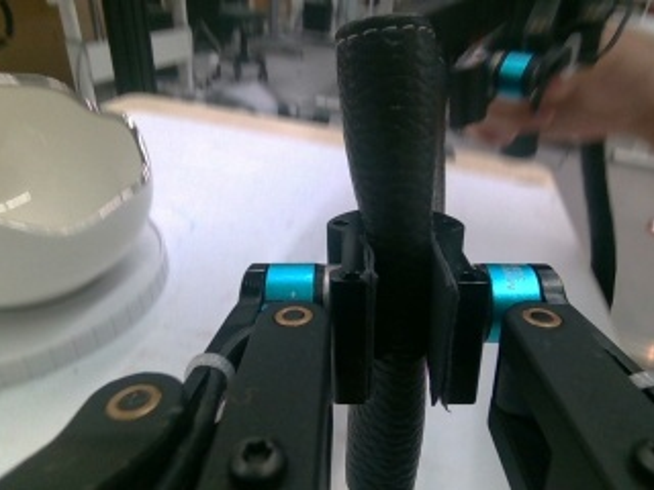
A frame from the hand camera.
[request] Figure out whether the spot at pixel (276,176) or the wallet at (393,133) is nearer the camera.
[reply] wallet at (393,133)
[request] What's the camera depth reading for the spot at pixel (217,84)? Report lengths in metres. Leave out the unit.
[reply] 2.691
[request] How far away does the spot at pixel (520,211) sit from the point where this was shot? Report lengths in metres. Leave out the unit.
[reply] 0.392
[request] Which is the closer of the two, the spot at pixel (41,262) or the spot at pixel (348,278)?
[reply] spot at pixel (348,278)
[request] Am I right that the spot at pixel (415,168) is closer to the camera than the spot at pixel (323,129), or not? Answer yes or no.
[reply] yes
